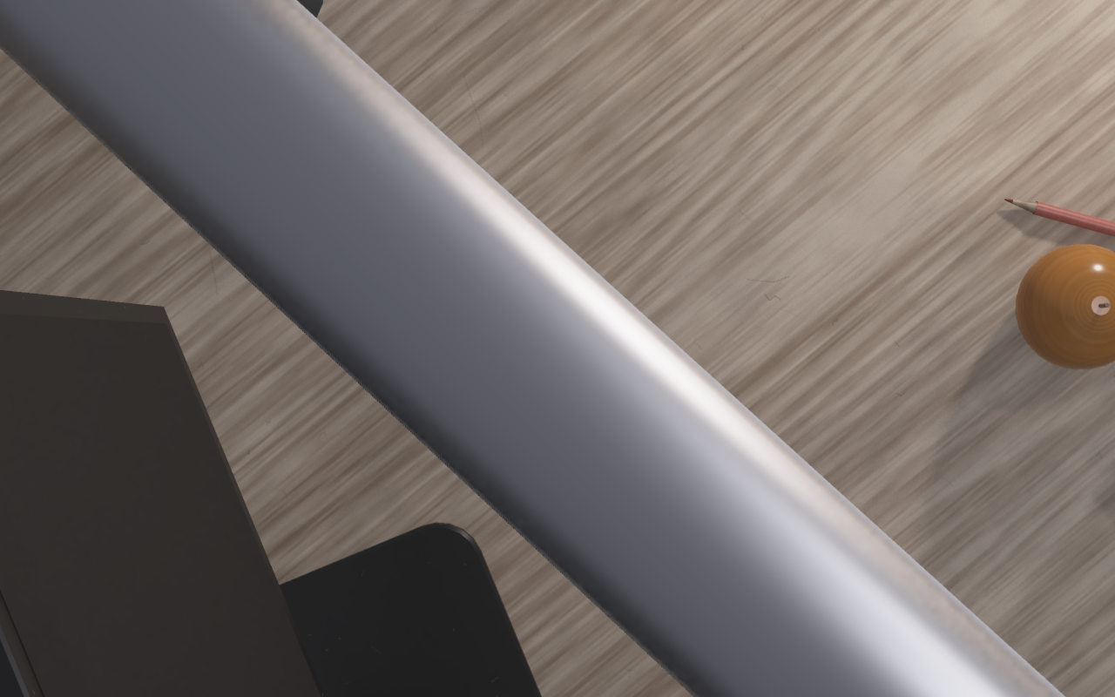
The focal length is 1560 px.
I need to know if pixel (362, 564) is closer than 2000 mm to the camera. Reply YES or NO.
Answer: YES
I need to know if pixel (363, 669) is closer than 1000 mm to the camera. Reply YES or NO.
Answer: YES
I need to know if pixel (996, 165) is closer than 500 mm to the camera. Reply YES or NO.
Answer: NO
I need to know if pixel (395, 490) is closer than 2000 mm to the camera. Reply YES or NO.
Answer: YES
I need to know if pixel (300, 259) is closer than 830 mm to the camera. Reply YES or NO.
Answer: YES
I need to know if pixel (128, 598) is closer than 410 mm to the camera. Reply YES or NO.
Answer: NO
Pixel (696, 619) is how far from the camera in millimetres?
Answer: 322 mm
